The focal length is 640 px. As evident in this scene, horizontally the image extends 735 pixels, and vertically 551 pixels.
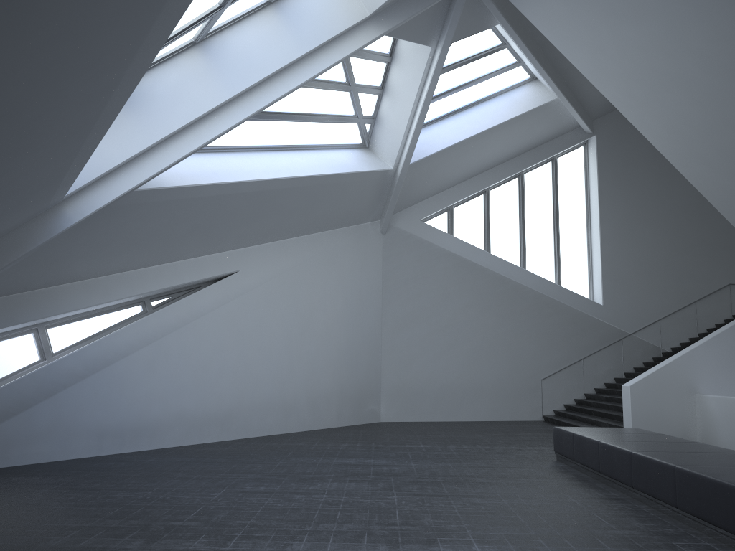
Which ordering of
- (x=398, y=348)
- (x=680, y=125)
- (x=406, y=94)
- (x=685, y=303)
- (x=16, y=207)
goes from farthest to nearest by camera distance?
1. (x=685, y=303)
2. (x=398, y=348)
3. (x=406, y=94)
4. (x=680, y=125)
5. (x=16, y=207)

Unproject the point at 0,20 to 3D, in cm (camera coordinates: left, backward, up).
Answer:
(162, -280, 112)

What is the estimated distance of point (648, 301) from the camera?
70.4 feet

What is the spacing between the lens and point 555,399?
20.1 metres

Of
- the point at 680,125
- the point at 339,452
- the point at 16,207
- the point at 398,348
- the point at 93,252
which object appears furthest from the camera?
the point at 398,348

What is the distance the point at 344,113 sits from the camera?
15.9 m

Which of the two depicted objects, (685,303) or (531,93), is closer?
(531,93)

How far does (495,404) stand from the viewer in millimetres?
19517

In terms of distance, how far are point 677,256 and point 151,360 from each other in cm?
1803

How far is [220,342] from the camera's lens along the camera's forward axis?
43.9 feet

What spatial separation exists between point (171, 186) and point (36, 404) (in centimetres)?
420

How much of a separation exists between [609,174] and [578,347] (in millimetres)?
6086

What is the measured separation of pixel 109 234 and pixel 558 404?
1469 cm

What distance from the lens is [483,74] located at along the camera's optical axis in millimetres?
18368

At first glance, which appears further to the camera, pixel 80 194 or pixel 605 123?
pixel 605 123

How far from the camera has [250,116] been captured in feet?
35.7

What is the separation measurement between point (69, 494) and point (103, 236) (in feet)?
15.4

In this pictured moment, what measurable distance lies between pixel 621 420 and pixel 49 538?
13.3 m

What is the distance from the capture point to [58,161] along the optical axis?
257 inches

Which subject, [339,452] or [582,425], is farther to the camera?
[582,425]

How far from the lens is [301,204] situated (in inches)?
594

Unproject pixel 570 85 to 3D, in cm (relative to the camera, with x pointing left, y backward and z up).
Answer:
(-615, -1929, 575)

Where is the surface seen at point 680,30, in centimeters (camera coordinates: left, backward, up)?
(-492, -1002, 386)
